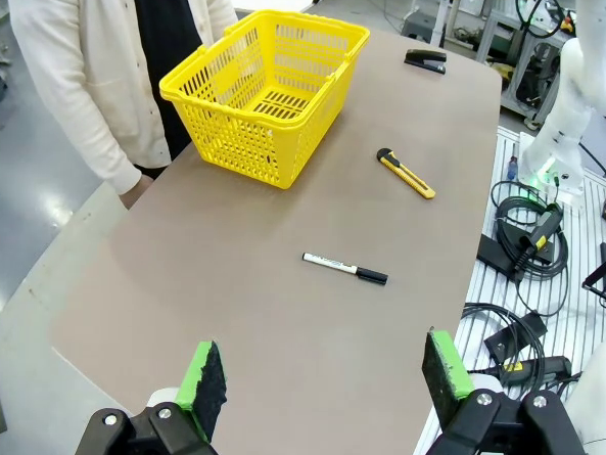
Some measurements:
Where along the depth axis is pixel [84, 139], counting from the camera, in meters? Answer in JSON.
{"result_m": 0.586}

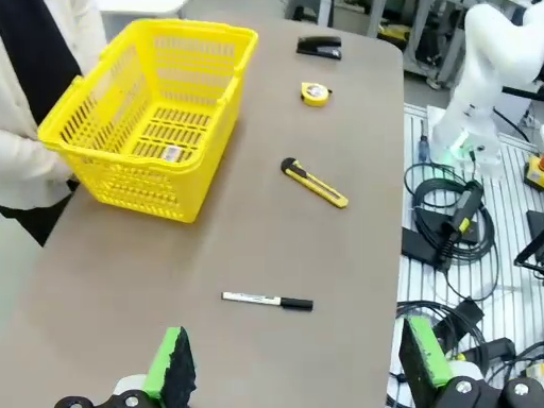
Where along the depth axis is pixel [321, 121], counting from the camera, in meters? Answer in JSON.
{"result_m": 0.801}

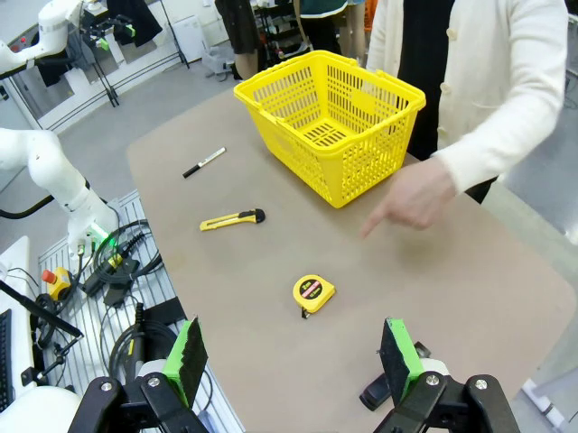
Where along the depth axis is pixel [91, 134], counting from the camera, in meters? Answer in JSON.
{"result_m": 3.170}

